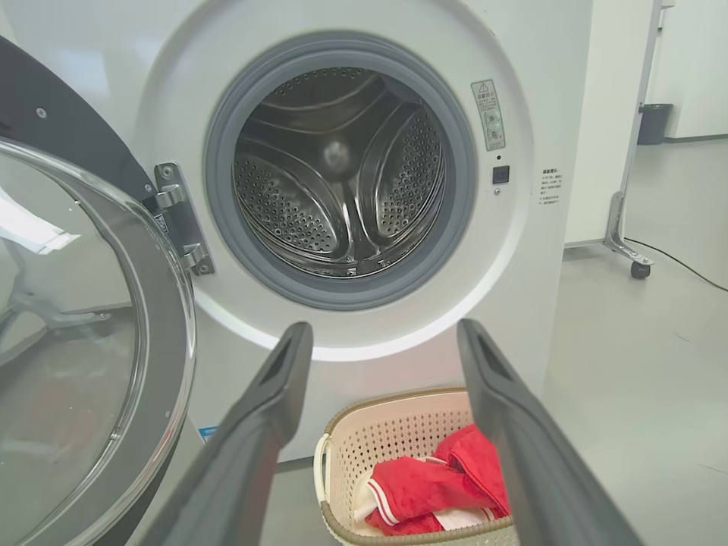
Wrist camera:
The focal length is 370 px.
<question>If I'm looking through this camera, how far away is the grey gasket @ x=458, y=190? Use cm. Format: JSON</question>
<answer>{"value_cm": 44.0}</answer>
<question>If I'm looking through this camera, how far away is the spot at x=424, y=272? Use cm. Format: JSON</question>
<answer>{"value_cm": 48.2}</answer>
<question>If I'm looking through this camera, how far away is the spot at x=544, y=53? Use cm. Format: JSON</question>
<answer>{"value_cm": 36.8}</answer>
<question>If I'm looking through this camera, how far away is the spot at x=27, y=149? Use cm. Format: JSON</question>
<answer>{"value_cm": 20.7}</answer>
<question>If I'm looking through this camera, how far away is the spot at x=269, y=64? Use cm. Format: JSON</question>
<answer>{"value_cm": 36.2}</answer>
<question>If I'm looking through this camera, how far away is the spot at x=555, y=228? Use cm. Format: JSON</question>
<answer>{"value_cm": 46.1}</answer>
